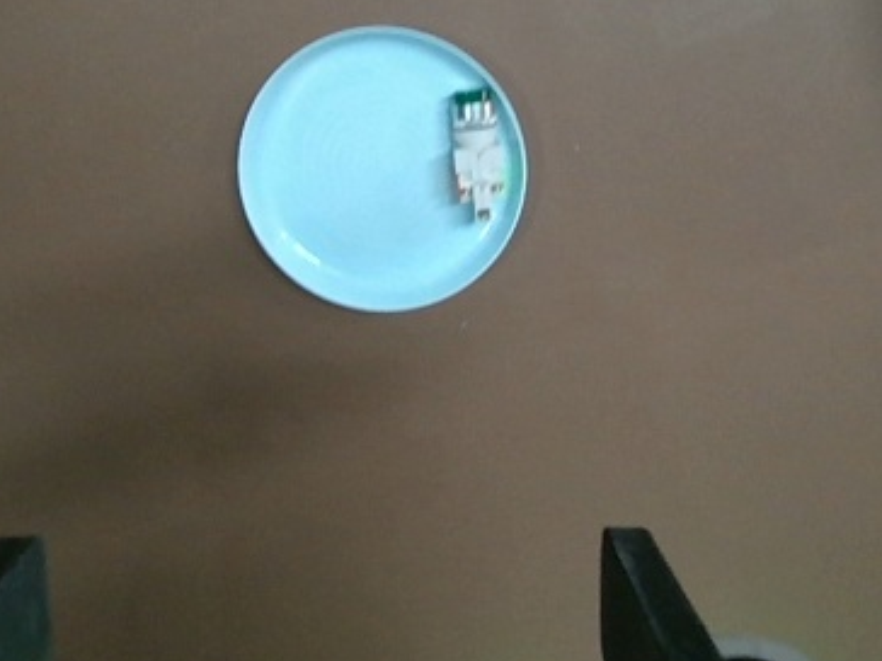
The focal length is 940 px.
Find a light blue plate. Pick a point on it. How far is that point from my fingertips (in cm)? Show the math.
Where the fingertips would meet: pixel (329, 553), depth ≈ 16.4 cm
Light blue plate: pixel (357, 214), depth ≈ 62.2 cm
Forward = object depth - fingertip depth = 62.2 - 16.4 = 45.8 cm
Right of the fingertips ≈ -1.0 cm
Down from the fingertips ≈ -5.2 cm
Straight-line distance = √(forward² + right² + down²) = √(45.8² + (-1.0)² + (-5.2)²) = 46.1 cm
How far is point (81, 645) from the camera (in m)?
0.72
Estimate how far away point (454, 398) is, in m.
0.65
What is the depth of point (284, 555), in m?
0.69
